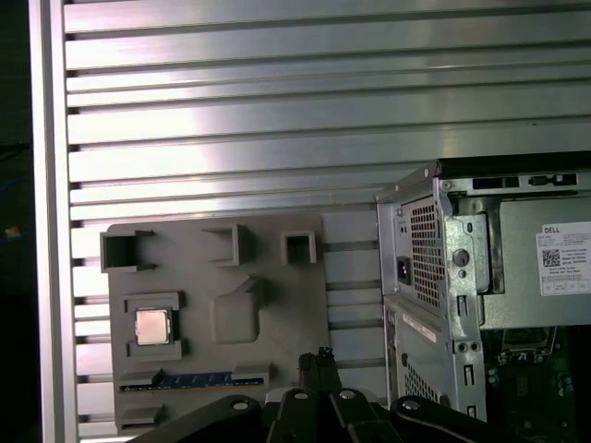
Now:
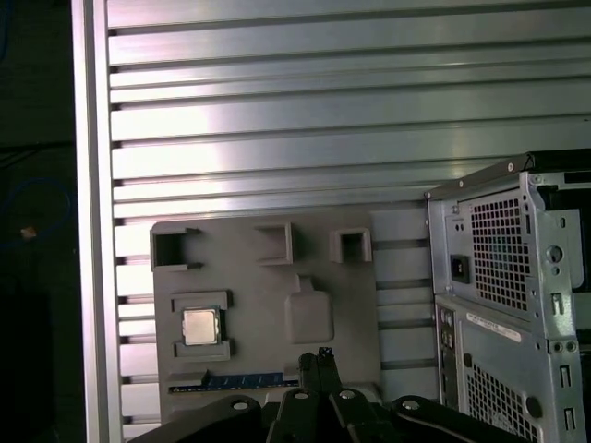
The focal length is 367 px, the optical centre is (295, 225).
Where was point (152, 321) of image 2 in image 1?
[108, 321]
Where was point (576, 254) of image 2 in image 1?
[483, 257]
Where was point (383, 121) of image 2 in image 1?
[335, 125]
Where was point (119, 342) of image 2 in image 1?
[75, 342]
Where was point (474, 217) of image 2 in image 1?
[412, 220]
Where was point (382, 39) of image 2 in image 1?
[335, 44]
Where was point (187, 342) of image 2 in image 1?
[140, 342]
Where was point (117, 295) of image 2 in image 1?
[74, 296]
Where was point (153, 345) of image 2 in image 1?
[108, 345]
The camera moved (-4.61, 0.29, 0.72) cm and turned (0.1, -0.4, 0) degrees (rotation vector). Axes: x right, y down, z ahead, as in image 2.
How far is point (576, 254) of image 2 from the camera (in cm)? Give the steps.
Same point in image 1: (483, 257)
Lens distortion: small
Corrected for the turn = (483, 257) rotated by (-0.1, 0.4, 0) degrees = (486, 258)
Disparity in x = 486 - 576 = -90 px
Pixels from centre = 486 - 295 = 191 px
Depth = (focal length × move right - pixels from centre × move ahead) / disparity = (367 × (-4.61) - 191 × 0.72) / (-90) = (-1691.87 - 137.52) / (-90) = -1829.39 / (-90) = 20.3 cm
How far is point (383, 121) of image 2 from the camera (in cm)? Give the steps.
Same point in image 1: (335, 125)
Lens distortion: small
Corrected for the turn = (335, 125) rotated by (-0.1, 0.4, 0) degrees = (338, 126)
Disparity in x = 338 - 383 = -45 px
Pixels from centre = 338 - 295 = 43 px
Depth = (focal length × move right - pixels from centre × move ahead) / disparity = (367 × (-4.61) - 43 × 0.72) / (-45) = (-1691.87 - 30.96) / (-45) = -1722.83 / (-45) = 38.3 cm
